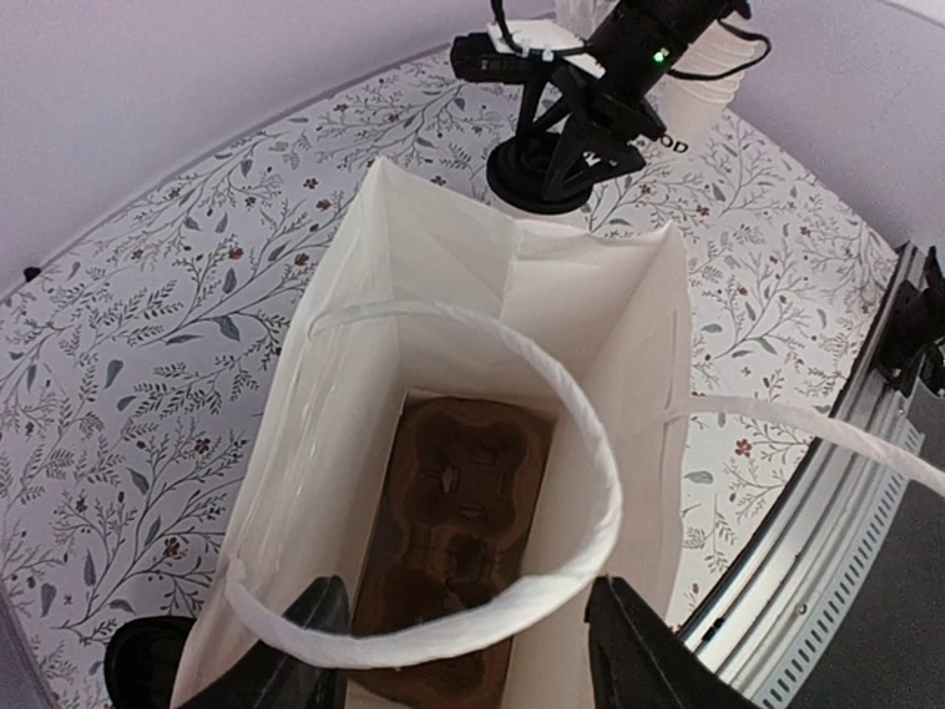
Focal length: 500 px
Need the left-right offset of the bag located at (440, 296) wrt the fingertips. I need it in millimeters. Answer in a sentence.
In the left-right direction, the bag located at (440, 296) is displaced from the claw by 12 millimeters to the left.
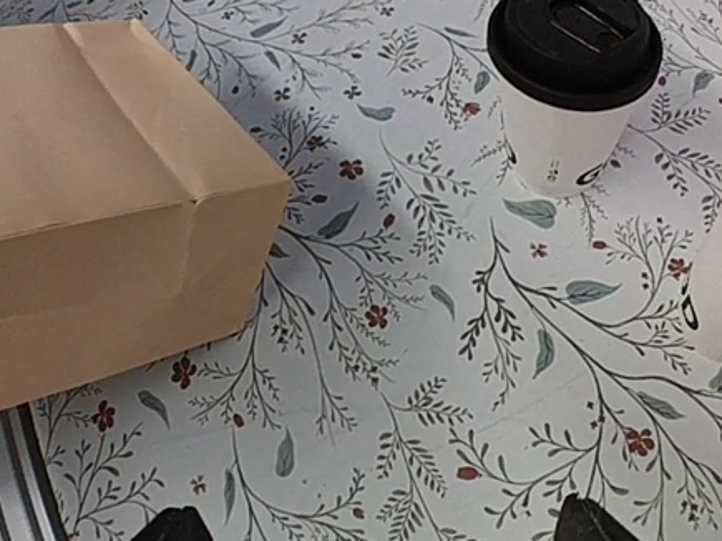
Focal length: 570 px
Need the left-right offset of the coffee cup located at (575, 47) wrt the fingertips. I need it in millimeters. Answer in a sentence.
In the left-right direction, the coffee cup located at (575, 47) is displaced from the claw by 93 millimeters to the right.
